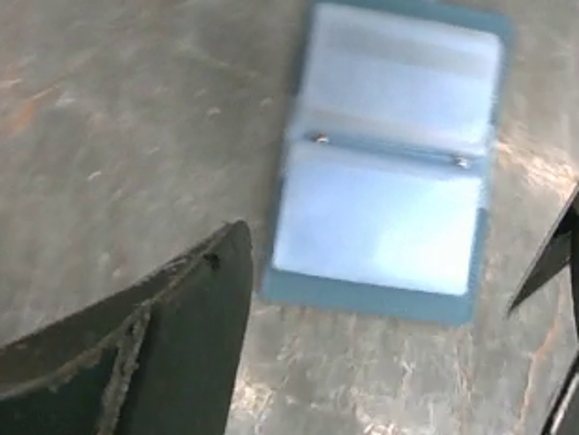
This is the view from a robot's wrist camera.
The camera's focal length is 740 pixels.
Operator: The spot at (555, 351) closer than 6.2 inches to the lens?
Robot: No
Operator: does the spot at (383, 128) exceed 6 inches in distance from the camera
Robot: Yes
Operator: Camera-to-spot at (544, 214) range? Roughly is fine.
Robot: 14 inches
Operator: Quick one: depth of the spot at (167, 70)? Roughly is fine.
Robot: 15 inches
